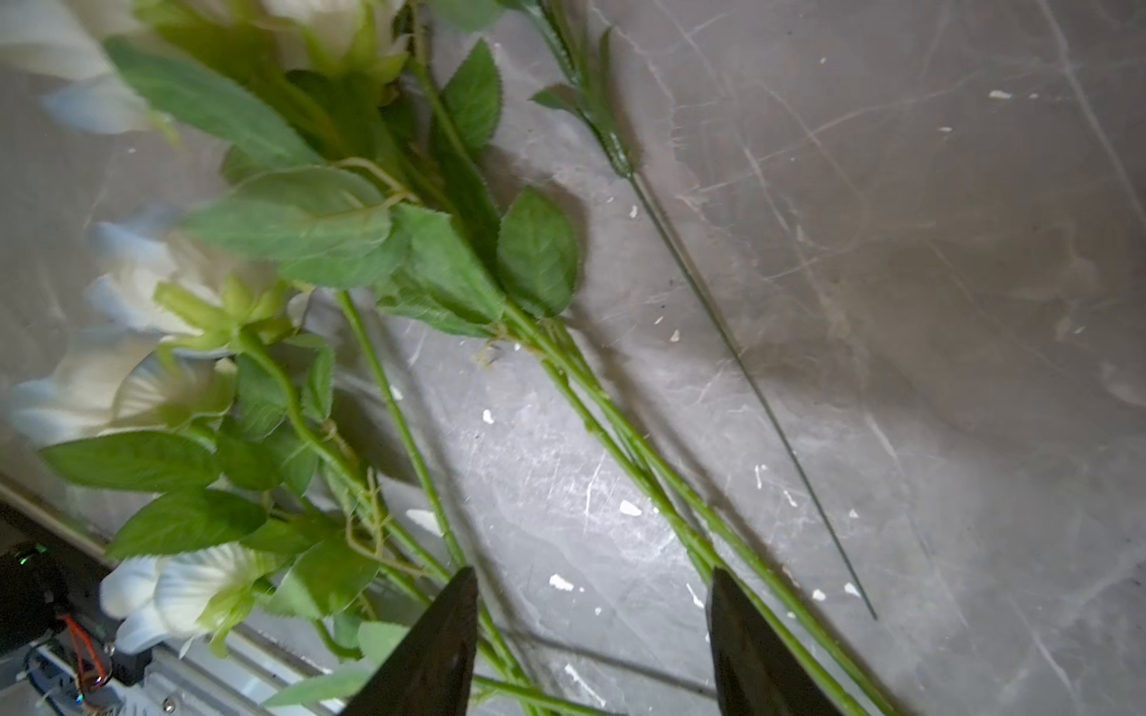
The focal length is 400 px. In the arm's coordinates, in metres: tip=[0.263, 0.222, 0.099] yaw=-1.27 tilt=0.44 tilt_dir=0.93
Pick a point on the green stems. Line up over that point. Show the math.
Green stems: at (644, 458)
Going straight down, the gripper lands at: (636, 468)
Gap right in the picture: about 0.003 m
Gap up in the picture: about 0.002 m
Picture right, in the arm's axes = (cos(yaw), sin(yaw)) = (cos(-1.27), sin(-1.27)) = (0.296, -0.955)
Picture up, in the arm's axes = (-sin(yaw), cos(yaw)) = (0.955, 0.296)
Move = gap right * picture right + gap up * picture up = 0.003 * (0.296, -0.955) + 0.002 * (0.955, 0.296) = (0.003, -0.002) m
Target = tip + move = (0.263, 0.222) + (0.003, -0.002) = (0.266, 0.220) m
Distance to move = sqrt(0.003^2 + (-0.002)^2) = 0.004 m
Already lined up (within 0.02 m)? 0.004 < 0.02, so yes
